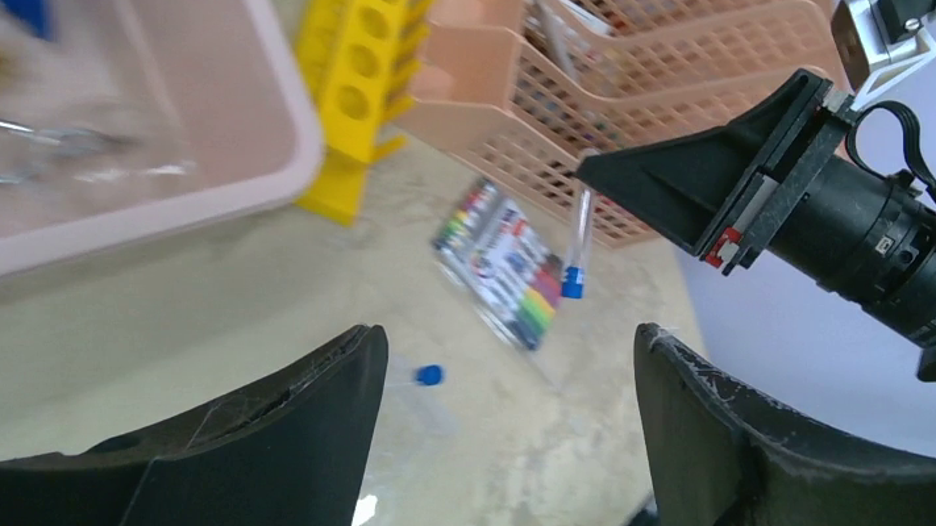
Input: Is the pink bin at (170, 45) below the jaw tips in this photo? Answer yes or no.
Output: No.
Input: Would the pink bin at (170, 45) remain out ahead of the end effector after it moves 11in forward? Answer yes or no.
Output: no
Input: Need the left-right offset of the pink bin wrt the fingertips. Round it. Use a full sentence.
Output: The arm's lateral step to align the jaws with the pink bin is 7in to the left.
